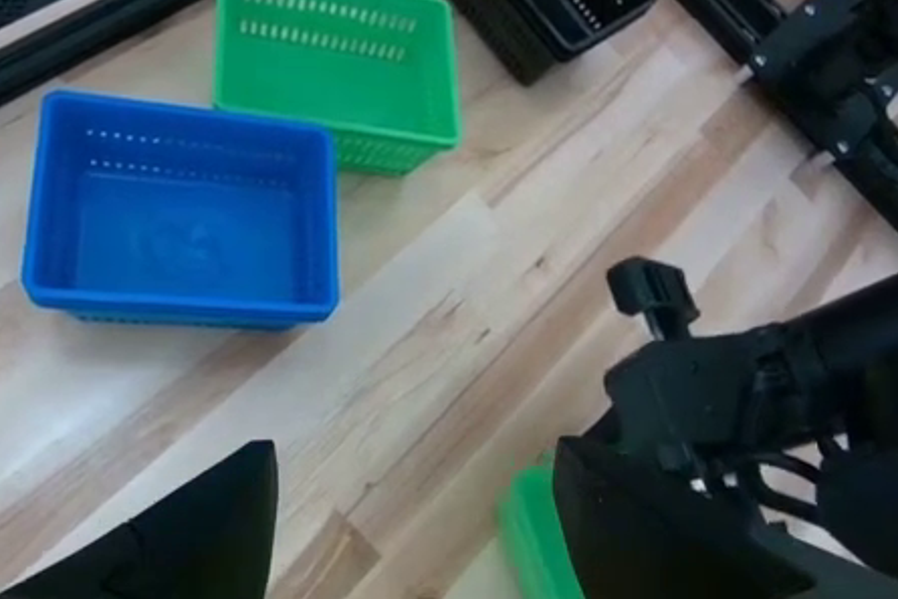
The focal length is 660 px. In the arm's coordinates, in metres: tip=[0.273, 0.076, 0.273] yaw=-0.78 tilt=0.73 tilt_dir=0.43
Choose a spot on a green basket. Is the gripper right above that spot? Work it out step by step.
Green basket: at (338, 53)
Spot straight below the gripper: (222, 543)
Gap right in the picture ≈ 0.058 m
Gap up in the picture ≈ 0.337 m
Picture right, in the arm's axes = (cos(yaw), sin(yaw)) = (cos(-0.78), sin(-0.78)) = (0.711, -0.703)
Picture up, in the arm's axes = (-sin(yaw), cos(yaw)) = (0.703, 0.711)
Move = gap right × picture right + gap up × picture up = 0.058 × (0.711, -0.703) + 0.337 × (0.703, 0.711) = (0.278, 0.199) m
Target = tip + move = (0.273, 0.076) + (0.278, 0.199) = (0.551, 0.275) m
Distance to move = √(0.278² + 0.199²) = 0.342 m
Lined up (within 0.02 m)? 0.342 ≥ 0.02, so no
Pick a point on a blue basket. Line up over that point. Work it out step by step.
Blue basket: at (180, 230)
Spot straight below the gripper: (222, 543)
Gap right in the picture ≈ -0.039 m
Gap up in the picture ≈ 0.182 m
Picture right, in the arm's axes = (cos(yaw), sin(yaw)) = (cos(-0.78), sin(-0.78)) = (0.711, -0.703)
Picture up, in the arm's axes = (-sin(yaw), cos(yaw)) = (0.703, 0.711)
Move = gap right × picture right + gap up × picture up = -0.039 × (0.711, -0.703) + 0.182 × (0.703, 0.711) = (0.100, 0.157) m
Target = tip + move = (0.273, 0.076) + (0.100, 0.157) = (0.373, 0.233) m
Distance to move = √(0.100² + 0.157²) = 0.186 m
Lined up before moving (within 0.02 m)? 0.186 ≥ 0.02, so no
